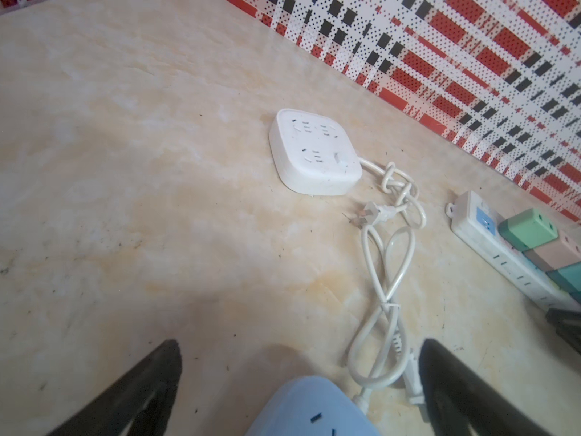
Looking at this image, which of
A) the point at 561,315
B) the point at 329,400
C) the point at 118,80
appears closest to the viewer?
the point at 329,400

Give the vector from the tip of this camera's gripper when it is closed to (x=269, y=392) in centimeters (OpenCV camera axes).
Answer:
(-1.7, 5.9, 6.8)

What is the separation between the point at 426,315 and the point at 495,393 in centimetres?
20.8

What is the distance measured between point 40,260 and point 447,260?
1.271 ft

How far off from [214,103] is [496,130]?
0.63 metres

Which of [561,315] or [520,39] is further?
[520,39]

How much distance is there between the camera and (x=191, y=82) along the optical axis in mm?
284

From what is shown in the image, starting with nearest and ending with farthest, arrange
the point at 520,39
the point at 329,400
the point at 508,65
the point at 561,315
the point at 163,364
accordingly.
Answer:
the point at 163,364, the point at 329,400, the point at 561,315, the point at 520,39, the point at 508,65

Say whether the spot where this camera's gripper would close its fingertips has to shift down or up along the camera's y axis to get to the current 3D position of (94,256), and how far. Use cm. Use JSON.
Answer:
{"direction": "up", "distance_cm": 2.6}

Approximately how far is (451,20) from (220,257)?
1.802 feet

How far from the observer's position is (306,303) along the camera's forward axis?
20.5cm

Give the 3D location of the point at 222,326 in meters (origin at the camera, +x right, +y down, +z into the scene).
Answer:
(-0.047, 0.070, 0.172)

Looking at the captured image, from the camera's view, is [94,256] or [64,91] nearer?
[94,256]

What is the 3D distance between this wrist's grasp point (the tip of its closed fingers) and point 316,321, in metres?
0.11

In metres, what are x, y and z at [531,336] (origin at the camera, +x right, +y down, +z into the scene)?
(0.307, 0.141, 0.303)

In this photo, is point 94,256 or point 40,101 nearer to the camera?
point 94,256

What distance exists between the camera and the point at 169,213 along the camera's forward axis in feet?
0.65

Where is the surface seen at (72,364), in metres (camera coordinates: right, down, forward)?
(-0.117, 0.073, 0.135)

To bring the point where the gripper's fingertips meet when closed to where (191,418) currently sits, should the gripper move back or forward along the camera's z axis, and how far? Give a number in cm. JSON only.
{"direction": "forward", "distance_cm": 4.7}

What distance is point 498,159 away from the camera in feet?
1.97

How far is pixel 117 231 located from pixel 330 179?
18.6 cm

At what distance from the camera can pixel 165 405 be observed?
89 mm

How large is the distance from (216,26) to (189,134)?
0.23m

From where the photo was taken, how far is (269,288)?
199 millimetres

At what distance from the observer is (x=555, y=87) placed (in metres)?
0.47

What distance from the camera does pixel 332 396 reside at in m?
0.15

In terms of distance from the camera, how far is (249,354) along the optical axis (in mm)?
170
